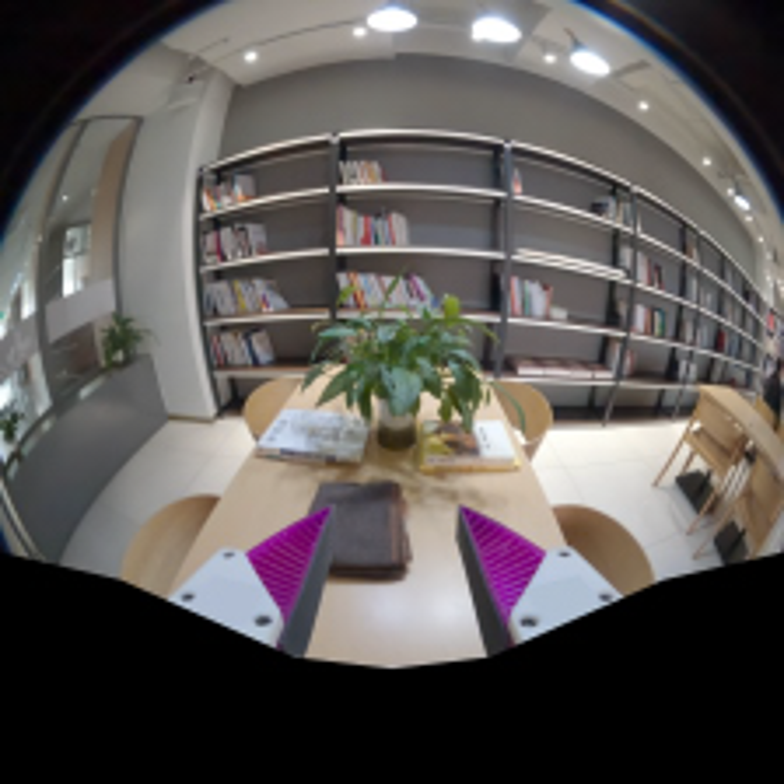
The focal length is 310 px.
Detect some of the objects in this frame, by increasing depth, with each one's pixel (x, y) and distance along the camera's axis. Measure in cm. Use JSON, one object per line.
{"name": "wooden table", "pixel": [428, 614], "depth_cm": 35.3}
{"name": "wooden chair", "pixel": [603, 544], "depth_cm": 47.2}
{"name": "dark brown leather notebook", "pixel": [369, 519], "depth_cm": 48.4}
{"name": "yellow book", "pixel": [488, 446], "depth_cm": 67.5}
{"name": "white book", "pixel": [292, 432], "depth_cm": 73.6}
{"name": "wooden chair", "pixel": [537, 411], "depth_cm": 99.7}
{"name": "wooden chair", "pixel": [260, 407], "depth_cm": 105.7}

